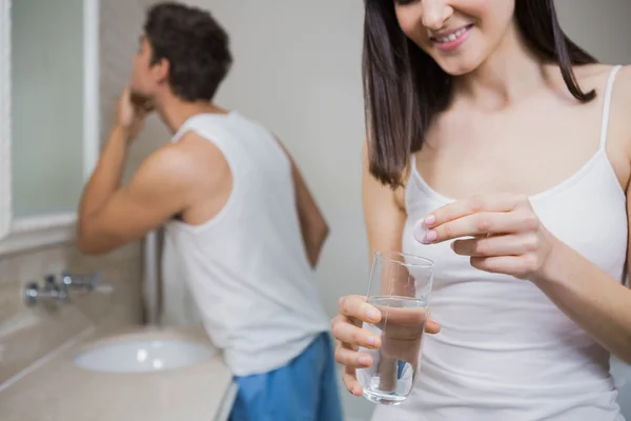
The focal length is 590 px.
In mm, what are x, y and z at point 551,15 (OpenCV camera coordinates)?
(319, -264, 796)

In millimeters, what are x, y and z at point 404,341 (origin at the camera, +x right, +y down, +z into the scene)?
(96, 141, 635)

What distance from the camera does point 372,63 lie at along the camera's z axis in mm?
904

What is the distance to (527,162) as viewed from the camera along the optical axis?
78 cm

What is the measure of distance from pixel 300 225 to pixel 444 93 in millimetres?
774

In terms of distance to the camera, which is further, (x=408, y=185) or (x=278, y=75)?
(x=278, y=75)

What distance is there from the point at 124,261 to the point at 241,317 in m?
0.72

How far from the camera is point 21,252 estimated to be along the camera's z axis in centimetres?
121

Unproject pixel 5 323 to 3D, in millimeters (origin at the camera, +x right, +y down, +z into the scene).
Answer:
(-611, 223, 1161)

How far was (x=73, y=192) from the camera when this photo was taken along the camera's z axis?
150 centimetres

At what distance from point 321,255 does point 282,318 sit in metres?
0.70

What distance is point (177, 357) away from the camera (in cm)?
150

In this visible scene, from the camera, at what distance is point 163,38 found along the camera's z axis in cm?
149

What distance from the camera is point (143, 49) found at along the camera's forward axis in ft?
4.99

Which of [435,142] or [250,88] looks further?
[250,88]

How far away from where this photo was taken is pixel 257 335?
4.18ft

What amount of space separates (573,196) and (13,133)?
40.9 inches

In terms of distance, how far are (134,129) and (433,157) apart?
931 millimetres

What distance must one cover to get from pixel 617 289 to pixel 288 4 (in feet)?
5.04

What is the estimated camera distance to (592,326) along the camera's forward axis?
0.66 m

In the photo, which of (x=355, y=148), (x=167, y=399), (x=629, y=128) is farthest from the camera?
(x=355, y=148)

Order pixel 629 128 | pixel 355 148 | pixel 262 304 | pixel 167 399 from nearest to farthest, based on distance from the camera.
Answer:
pixel 629 128 → pixel 167 399 → pixel 262 304 → pixel 355 148

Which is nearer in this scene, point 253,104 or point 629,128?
point 629,128
